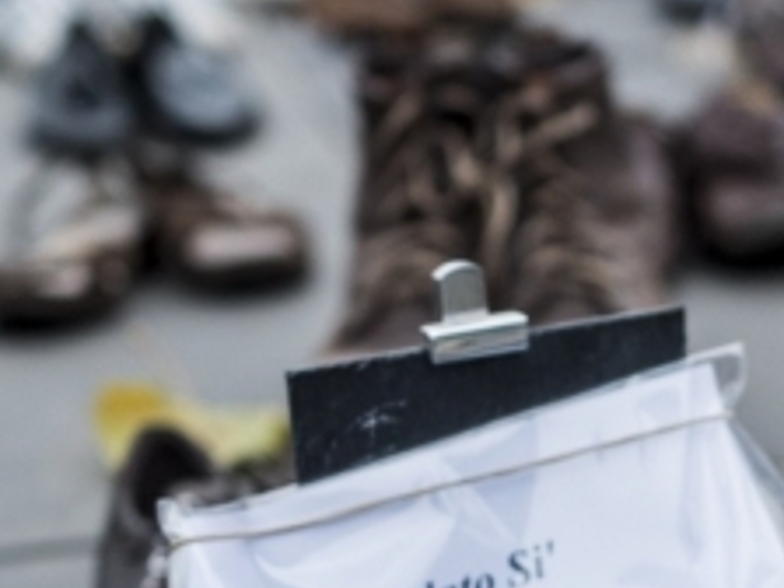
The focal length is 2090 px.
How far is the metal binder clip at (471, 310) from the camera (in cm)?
193.4
